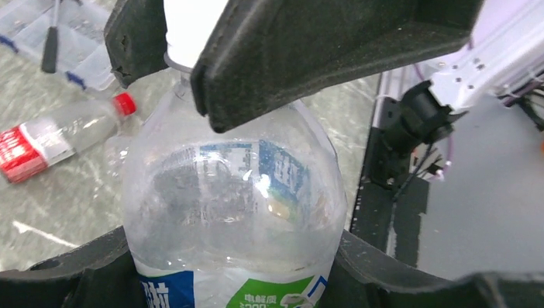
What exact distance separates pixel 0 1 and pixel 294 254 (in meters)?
0.713

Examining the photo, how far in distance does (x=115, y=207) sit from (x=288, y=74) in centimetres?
44.4

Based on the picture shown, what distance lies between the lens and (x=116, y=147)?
48.2 cm

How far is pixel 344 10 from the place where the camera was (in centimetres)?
6.9

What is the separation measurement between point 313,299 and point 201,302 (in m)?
0.029

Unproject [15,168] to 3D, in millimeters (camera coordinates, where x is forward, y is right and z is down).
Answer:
(386, -312, 18)

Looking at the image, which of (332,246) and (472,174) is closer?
(332,246)

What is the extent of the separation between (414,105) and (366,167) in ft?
0.423

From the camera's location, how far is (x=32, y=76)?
1.633ft

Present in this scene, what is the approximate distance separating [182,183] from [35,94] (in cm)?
53.9

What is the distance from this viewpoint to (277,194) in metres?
0.076

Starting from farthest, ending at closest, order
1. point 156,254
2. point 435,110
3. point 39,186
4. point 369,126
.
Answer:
point 369,126 > point 435,110 > point 39,186 > point 156,254

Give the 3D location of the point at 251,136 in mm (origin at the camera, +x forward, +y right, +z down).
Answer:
(75, -5, -4)

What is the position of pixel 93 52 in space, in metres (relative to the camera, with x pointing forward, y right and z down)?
(0.504, -0.275, -0.156)

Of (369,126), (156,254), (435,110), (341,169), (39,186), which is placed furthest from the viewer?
(369,126)

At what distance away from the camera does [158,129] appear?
0.082 metres

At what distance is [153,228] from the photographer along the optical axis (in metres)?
0.078

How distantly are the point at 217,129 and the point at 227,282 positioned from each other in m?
0.042

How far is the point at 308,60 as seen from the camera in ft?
0.220

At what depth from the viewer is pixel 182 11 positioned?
0.223 ft

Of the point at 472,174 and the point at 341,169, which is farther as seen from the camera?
the point at 472,174

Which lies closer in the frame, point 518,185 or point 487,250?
point 487,250

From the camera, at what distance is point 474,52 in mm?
447
